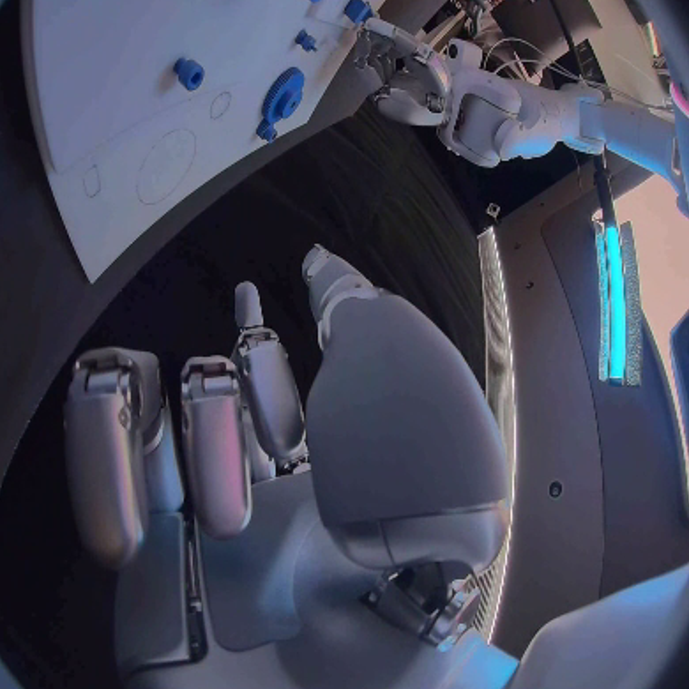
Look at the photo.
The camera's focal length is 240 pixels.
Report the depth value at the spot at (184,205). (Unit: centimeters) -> Approximately 23.4 cm.
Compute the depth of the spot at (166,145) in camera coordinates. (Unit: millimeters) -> Approximately 119 mm.
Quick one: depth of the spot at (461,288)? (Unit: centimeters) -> Approximately 186.1 cm.
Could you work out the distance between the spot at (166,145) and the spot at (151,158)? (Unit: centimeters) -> Approximately 1.5 cm.
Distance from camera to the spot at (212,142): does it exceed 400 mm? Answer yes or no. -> No.
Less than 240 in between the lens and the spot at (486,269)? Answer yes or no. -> Yes.
